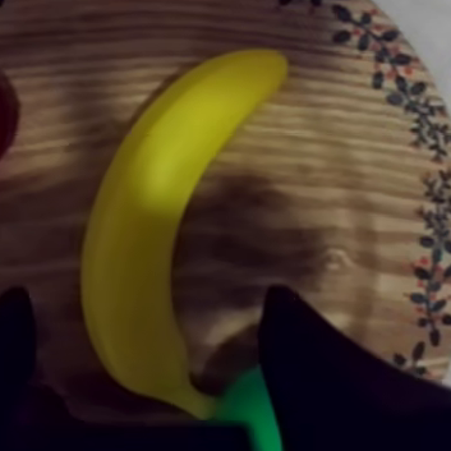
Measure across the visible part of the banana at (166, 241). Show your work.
Actual size ≈ 12.5 cm
Edges: (133, 392), (206, 61)
Apparent size = √((206 − 133)² + (392 − 61)²) = 339 px
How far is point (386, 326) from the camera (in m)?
0.197
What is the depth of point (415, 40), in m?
0.188
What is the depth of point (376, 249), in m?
0.193
